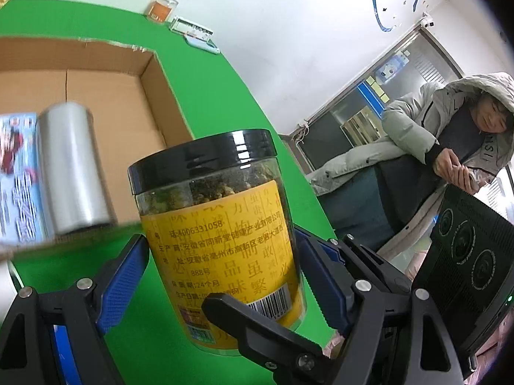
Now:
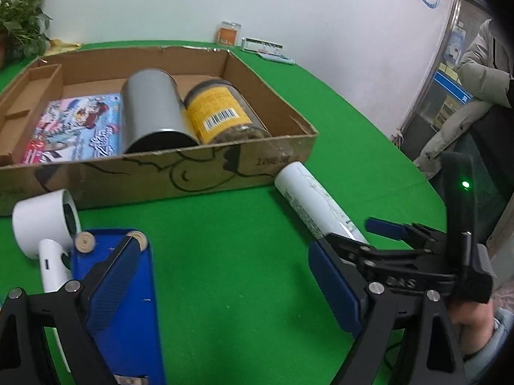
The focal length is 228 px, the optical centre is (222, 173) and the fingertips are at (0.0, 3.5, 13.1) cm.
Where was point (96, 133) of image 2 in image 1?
[16, 182]
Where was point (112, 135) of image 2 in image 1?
[32, 187]
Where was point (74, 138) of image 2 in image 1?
out of view
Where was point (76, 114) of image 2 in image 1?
out of view
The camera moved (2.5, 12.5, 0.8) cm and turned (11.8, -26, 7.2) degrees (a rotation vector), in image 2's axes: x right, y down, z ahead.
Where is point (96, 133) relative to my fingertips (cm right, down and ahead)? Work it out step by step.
In image 1: (16, 182)
Lens distortion: too large to triangulate
Depth by eye ~ 23.8 cm
Right of the camera ~ -14.9 cm
Down from the camera ~ -4.7 cm
Offset = (right, down, depth) - fingertips = (-14.9, -4.7, 23.8) - (0.0, 3.5, 13.1) = (-14.9, -8.2, 10.7) cm
Between the fingers? no
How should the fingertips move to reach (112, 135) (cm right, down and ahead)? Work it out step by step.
In image 1: (32, 187)
Lens distortion: too large to triangulate
Depth by eye ~ 24.2 cm
Right of the camera ~ -12.8 cm
Down from the camera ~ -4.4 cm
Offset = (right, down, depth) - fingertips = (-12.8, -4.4, 24.2) - (0.0, 3.5, 13.1) = (-12.8, -7.9, 11.1) cm
Between the fingers? no
